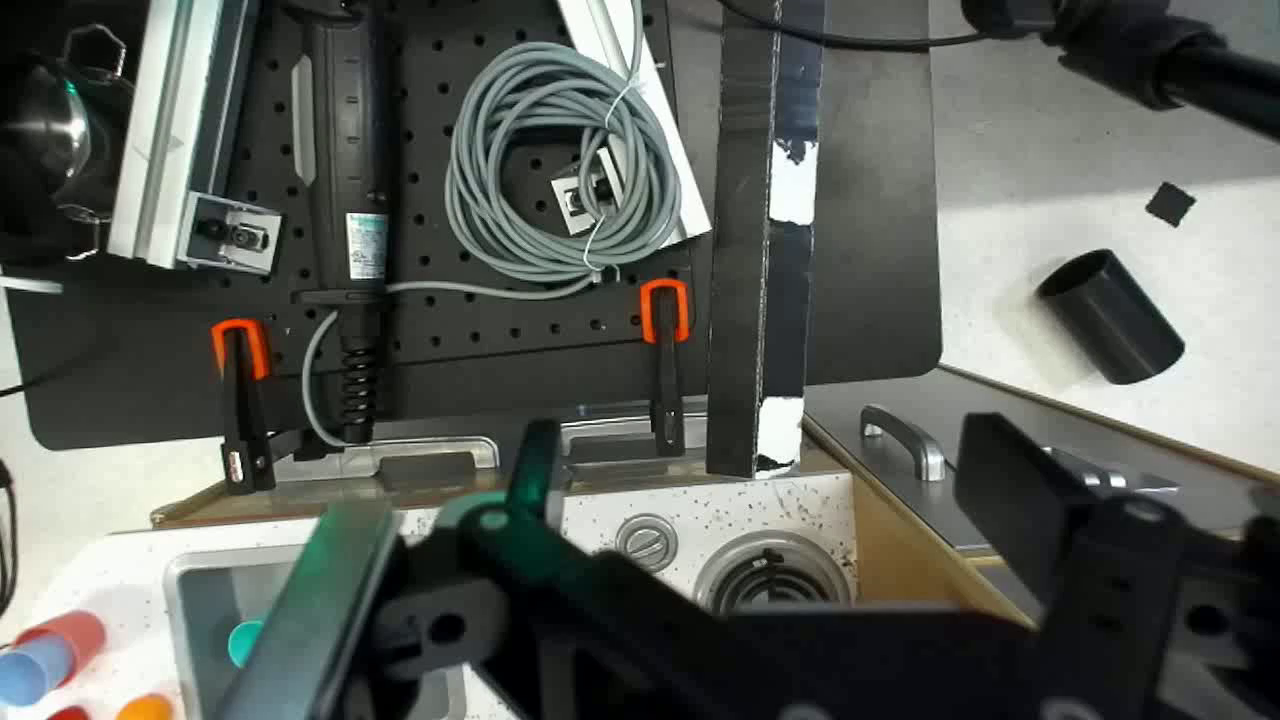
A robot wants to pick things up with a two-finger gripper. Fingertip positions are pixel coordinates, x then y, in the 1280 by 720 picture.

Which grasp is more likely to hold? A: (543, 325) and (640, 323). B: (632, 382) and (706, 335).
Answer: B

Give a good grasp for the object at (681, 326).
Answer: [[635, 364], [694, 363]]

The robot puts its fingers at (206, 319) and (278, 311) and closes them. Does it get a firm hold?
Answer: No

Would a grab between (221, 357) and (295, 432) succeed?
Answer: No

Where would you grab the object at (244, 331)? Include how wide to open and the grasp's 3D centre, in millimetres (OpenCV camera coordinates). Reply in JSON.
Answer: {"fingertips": [[210, 406], [300, 391]], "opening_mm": 60, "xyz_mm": [-241, 25, 462]}

